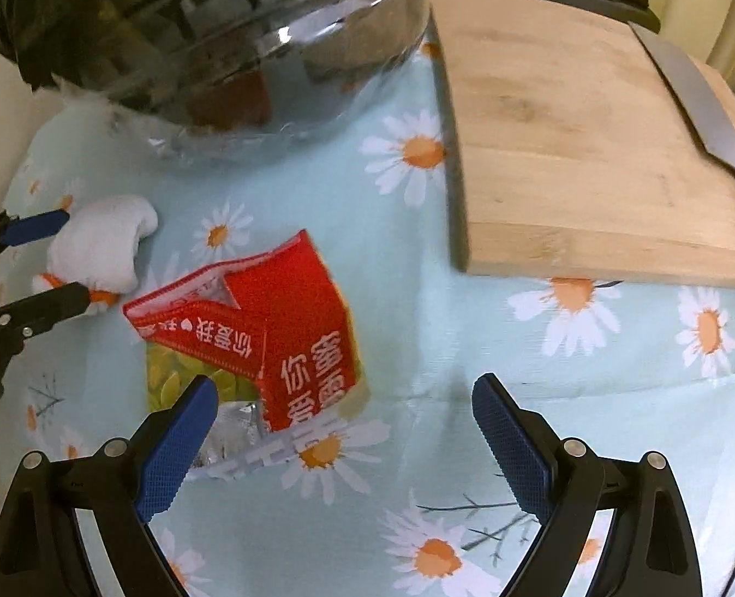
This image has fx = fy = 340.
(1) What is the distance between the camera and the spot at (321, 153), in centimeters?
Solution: 16.7
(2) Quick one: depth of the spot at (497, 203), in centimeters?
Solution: 13.0
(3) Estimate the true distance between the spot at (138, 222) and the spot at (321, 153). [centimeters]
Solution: 10.6
